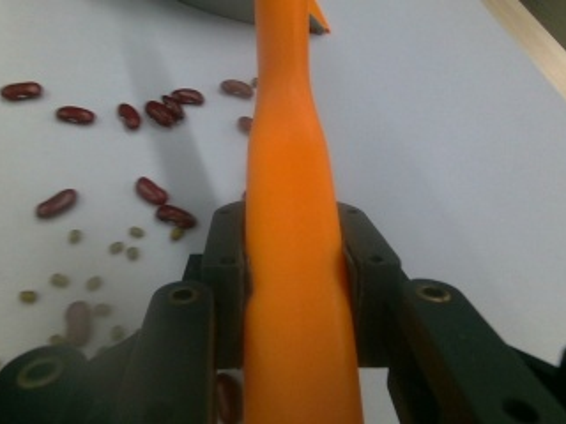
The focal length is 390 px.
the handle located at (294, 265) depth from viewpoint ... 8.1 centimeters
pixel (324, 46) camera distance ... 24.0 centimeters
depth to pixel (177, 94) ... 18.1 centimeters
